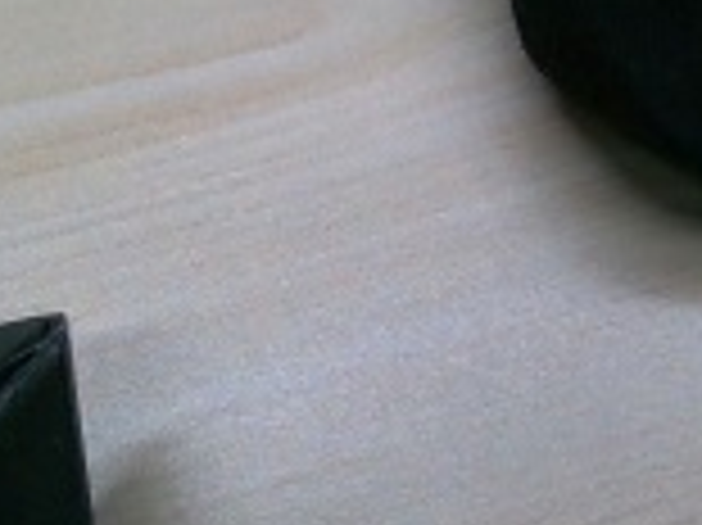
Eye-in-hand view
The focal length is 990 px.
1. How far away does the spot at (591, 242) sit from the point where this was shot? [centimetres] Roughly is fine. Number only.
11
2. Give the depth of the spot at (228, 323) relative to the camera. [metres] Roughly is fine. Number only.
0.11
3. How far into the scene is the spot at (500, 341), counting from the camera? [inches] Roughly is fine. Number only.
4
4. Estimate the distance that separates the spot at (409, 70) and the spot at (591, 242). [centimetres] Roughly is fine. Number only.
3
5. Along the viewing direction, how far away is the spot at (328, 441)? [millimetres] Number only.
102
